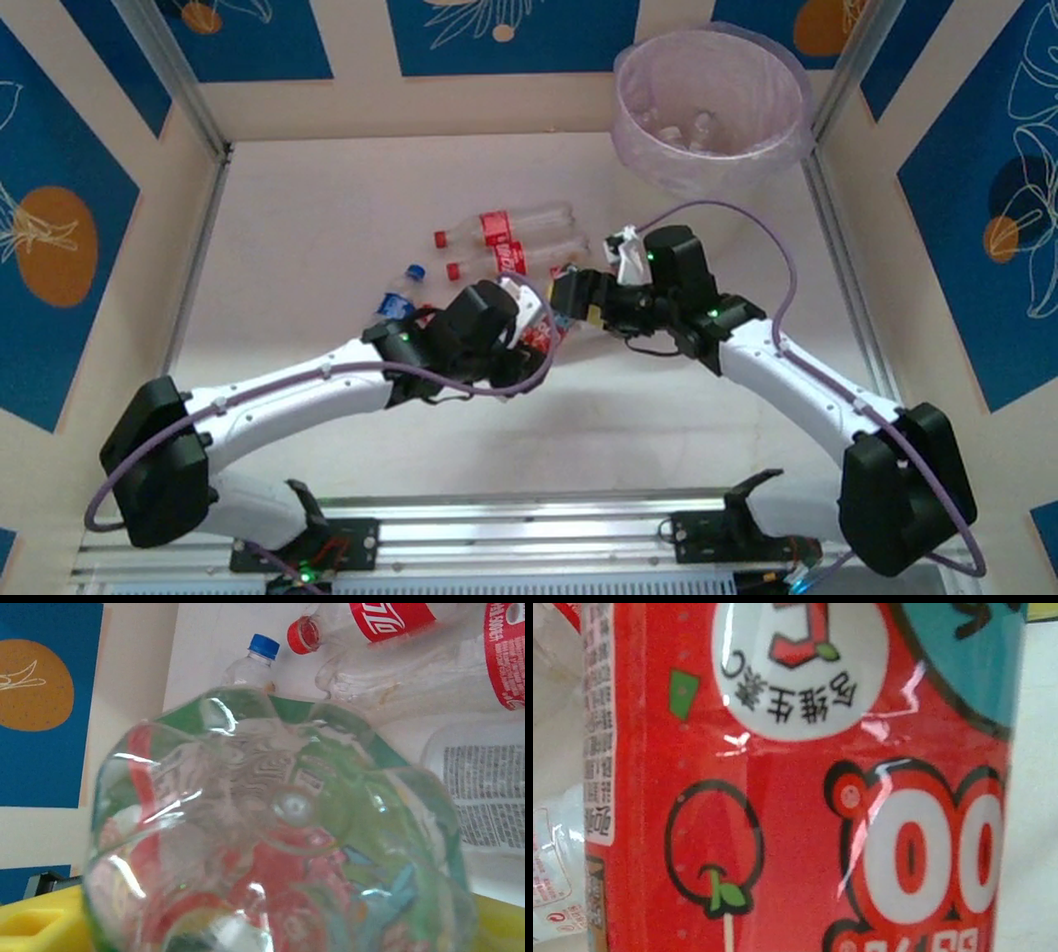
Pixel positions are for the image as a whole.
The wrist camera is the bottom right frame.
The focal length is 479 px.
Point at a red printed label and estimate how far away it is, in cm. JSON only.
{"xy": [790, 813], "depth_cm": 5.7}
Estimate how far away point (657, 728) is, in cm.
6.0
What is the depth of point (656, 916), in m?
0.062
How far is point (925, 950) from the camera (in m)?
0.062
